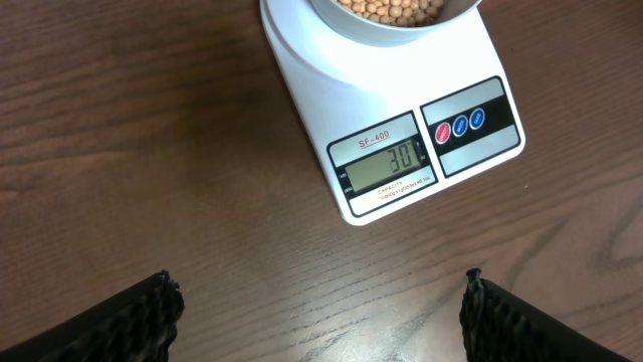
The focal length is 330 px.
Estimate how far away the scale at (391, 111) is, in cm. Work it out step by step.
Actual span ≈ 15.2 cm
Edges: (300, 117), (490, 38)
Span in the image = √((490 - 300)² + (117 - 38)²) = 206 px
Distance = focal length · actual span / span in the image = 330 · 15.2 / 206 = 24.3 cm
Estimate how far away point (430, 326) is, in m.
0.243
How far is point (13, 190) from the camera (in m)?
0.218
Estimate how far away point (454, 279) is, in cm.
24.7
